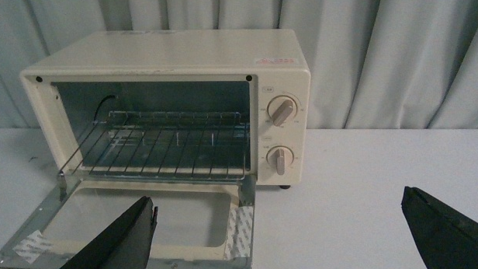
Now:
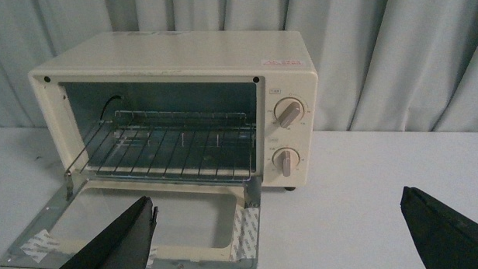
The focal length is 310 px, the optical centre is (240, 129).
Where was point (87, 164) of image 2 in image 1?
[81, 164]
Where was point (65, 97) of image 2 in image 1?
[58, 97]
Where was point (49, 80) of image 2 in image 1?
[41, 80]
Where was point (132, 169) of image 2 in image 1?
[125, 169]
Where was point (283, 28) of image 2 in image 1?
[277, 26]
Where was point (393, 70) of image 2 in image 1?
[388, 68]
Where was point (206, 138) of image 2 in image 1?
[201, 137]
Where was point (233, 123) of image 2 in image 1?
[228, 121]
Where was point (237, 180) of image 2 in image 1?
[231, 179]
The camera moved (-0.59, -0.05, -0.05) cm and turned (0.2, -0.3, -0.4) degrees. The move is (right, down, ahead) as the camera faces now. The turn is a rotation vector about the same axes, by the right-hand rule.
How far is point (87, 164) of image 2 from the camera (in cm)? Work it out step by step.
In image 1: (81, 164)
Lens distortion: small
Corrected for the turn = (81, 164) rotated by (-0.2, 0.3, 0.4) degrees = (83, 164)
Parallax in x = 83 − 87 = -4 px, too small to triangulate
Estimated depth ≈ 45.4 cm
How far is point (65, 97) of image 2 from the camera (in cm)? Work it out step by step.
In image 1: (58, 97)
Lens distortion: small
Corrected for the turn = (58, 97) rotated by (-0.2, 0.3, 0.4) degrees = (60, 97)
Parallax in x = 60 − 65 = -5 px, too small to triangulate
Estimated depth ≈ 39.2 cm
